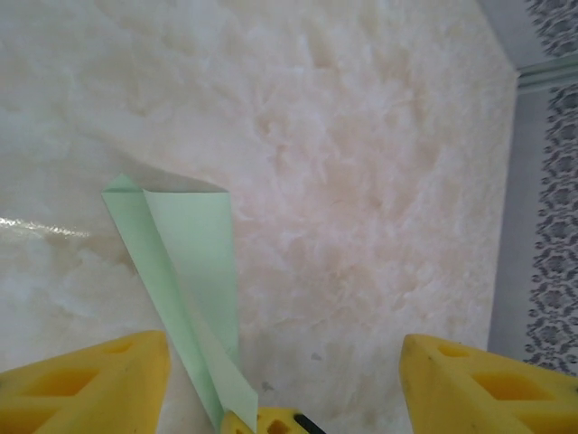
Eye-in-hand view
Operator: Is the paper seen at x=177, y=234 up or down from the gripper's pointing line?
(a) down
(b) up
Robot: a
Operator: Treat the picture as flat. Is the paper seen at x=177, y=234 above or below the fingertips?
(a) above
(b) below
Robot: a
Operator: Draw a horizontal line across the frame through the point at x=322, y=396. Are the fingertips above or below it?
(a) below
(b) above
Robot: b
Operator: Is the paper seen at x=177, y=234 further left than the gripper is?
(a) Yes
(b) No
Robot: a
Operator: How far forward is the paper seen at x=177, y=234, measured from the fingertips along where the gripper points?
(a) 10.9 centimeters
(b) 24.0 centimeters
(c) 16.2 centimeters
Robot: a
